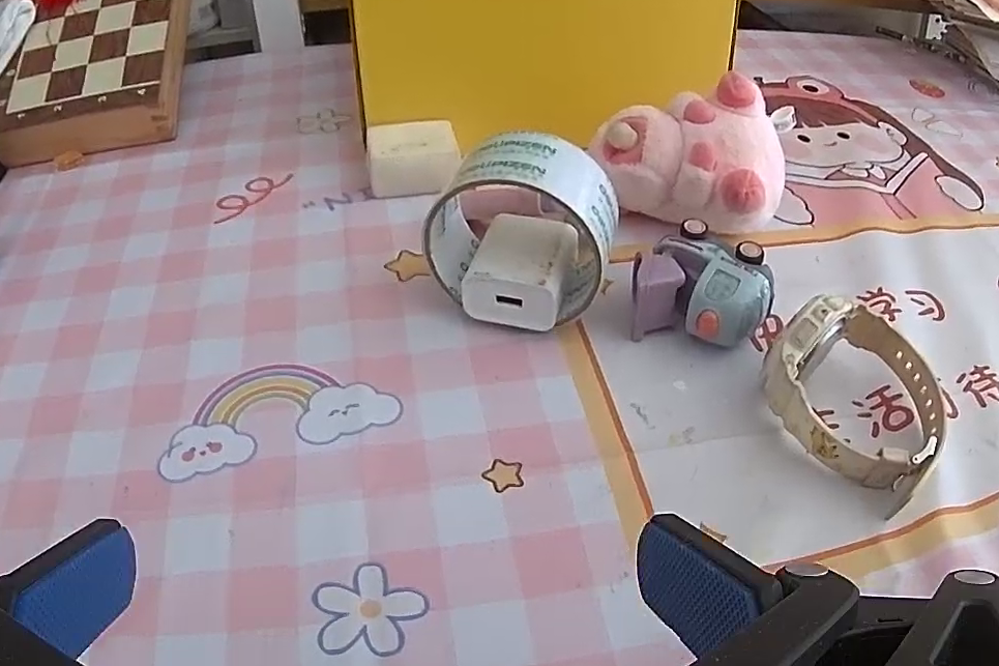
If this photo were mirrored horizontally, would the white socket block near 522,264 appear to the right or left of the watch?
right
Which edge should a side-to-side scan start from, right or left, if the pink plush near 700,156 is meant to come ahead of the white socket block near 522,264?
right
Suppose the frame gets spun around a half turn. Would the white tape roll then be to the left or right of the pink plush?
right
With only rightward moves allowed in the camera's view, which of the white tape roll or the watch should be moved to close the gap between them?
the white tape roll
